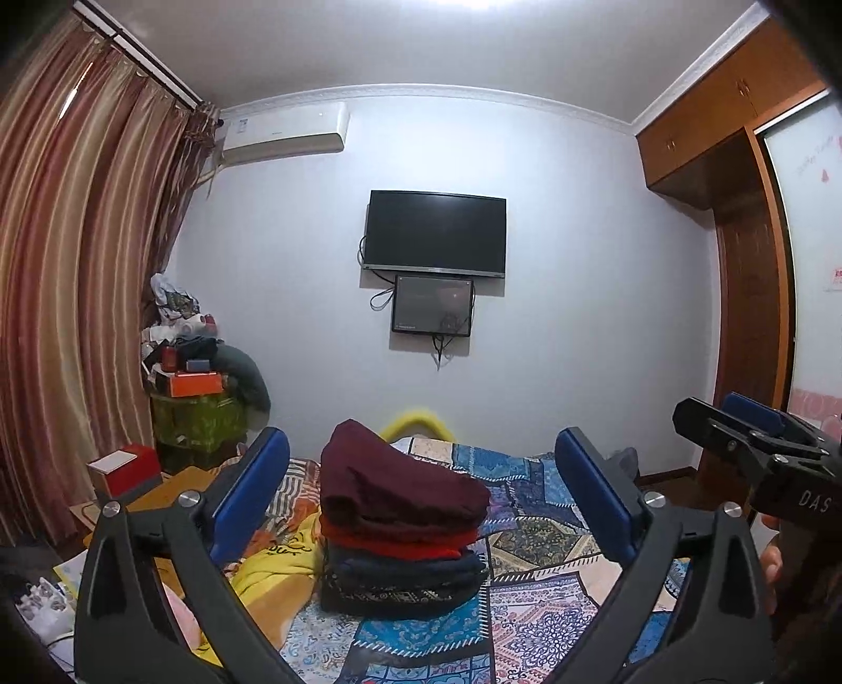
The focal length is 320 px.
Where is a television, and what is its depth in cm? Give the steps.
Position in the image: (413, 231)
Opposite edges: (365, 228), (505, 237)
Span in pixels = √((505 - 365)² + (237 - 228)²) = 140 px
Real span ≈ 72.7 cm
Distance = focal length · real span / span in pixels = 320 · 72.7 / 140 = 166.2 cm
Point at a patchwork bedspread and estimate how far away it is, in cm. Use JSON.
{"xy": [551, 580], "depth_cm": 42.5}
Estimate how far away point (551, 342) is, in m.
1.67
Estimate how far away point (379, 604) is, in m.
0.39
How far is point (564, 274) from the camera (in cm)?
165.5
